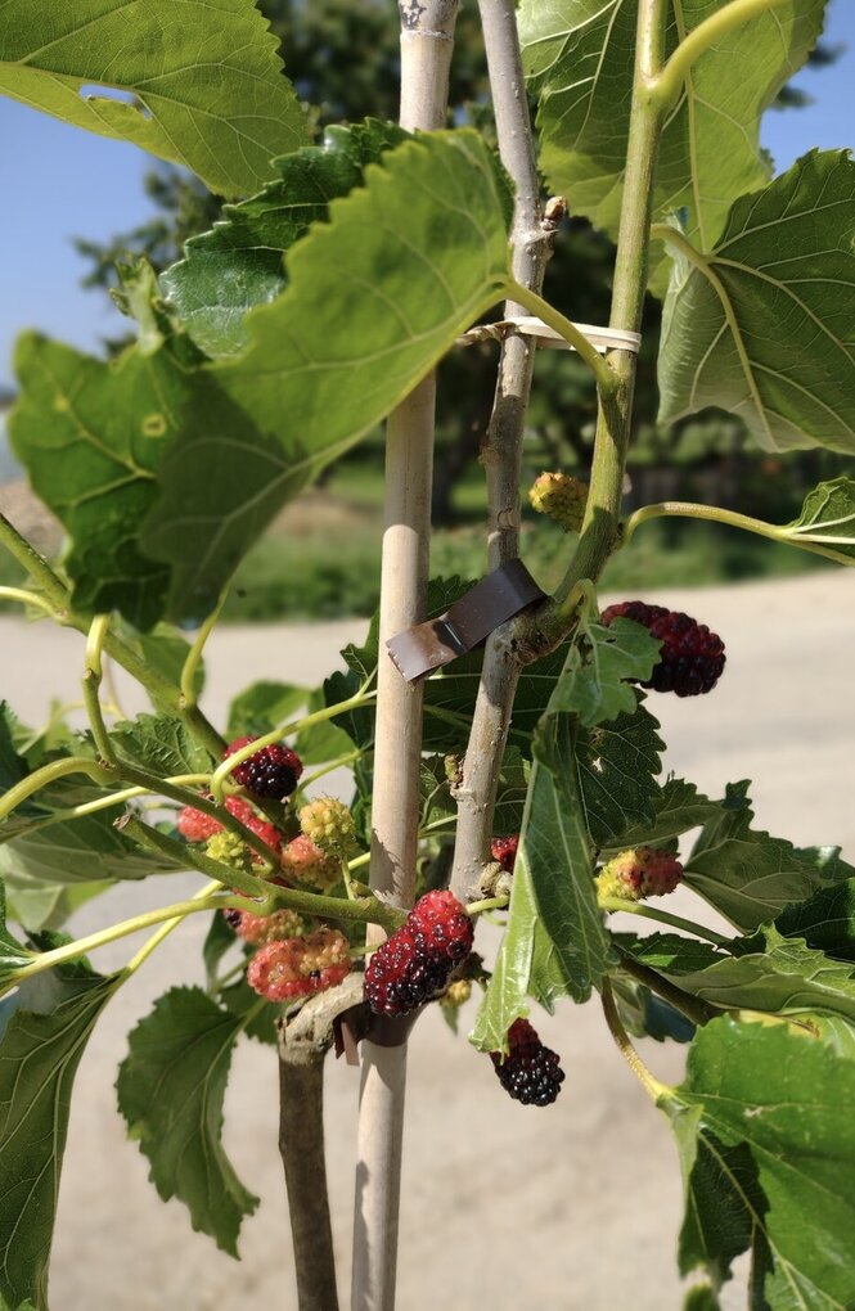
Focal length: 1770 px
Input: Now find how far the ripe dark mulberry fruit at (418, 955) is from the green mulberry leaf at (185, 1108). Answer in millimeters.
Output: roughly 125 mm
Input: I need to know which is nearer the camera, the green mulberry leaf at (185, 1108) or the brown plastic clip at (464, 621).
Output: Should be the brown plastic clip.
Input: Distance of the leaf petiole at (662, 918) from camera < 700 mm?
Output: yes
